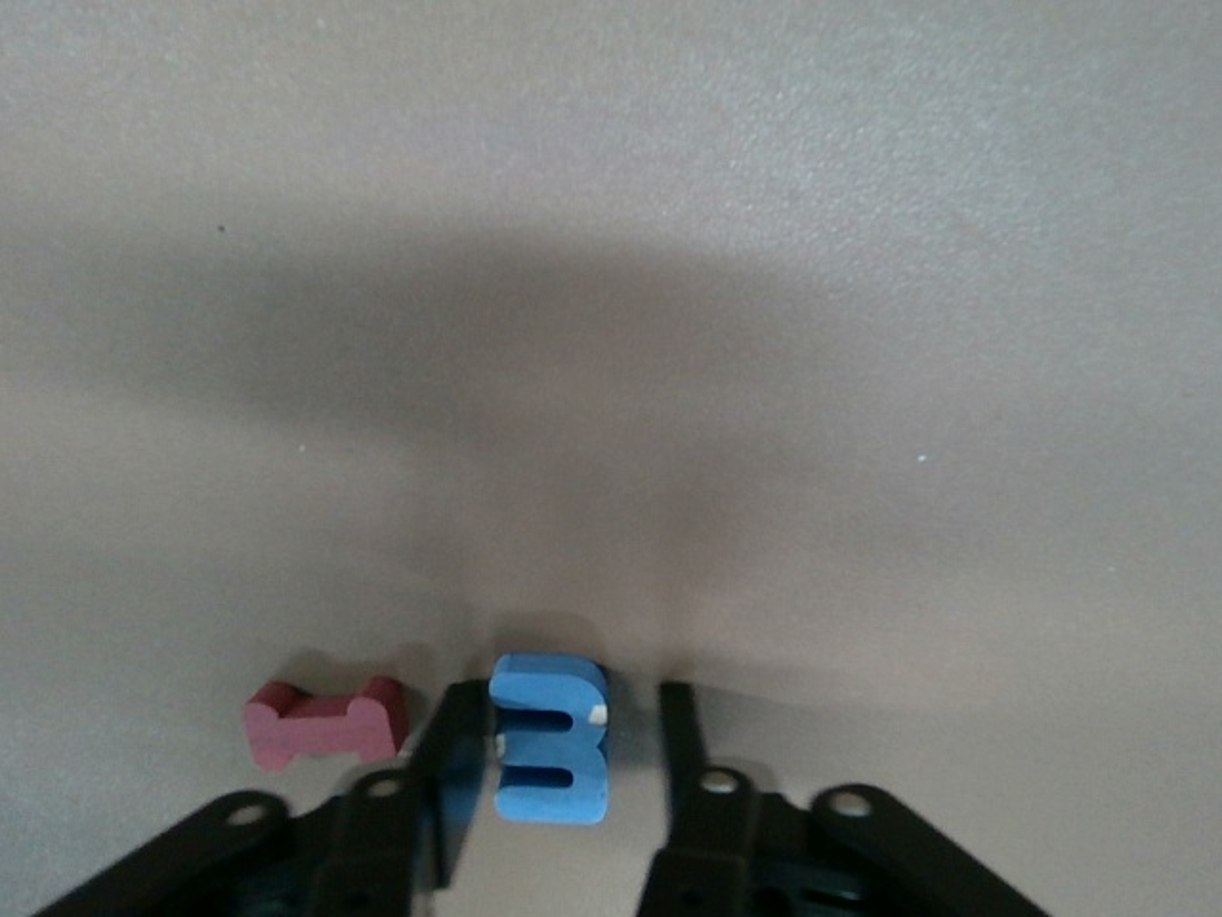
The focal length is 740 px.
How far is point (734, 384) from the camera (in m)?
0.135
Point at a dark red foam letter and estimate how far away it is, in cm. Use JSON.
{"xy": [325, 723], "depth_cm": 15.1}
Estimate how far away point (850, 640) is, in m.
0.148
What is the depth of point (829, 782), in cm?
15.7
